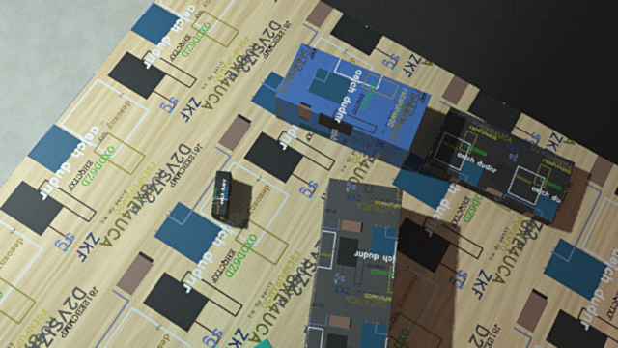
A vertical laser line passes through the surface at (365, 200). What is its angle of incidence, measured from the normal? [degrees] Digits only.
0
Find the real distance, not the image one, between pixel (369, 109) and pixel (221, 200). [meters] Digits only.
0.226
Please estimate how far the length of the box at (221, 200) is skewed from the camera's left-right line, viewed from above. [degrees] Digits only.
86
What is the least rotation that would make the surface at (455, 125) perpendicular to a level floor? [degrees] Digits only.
90
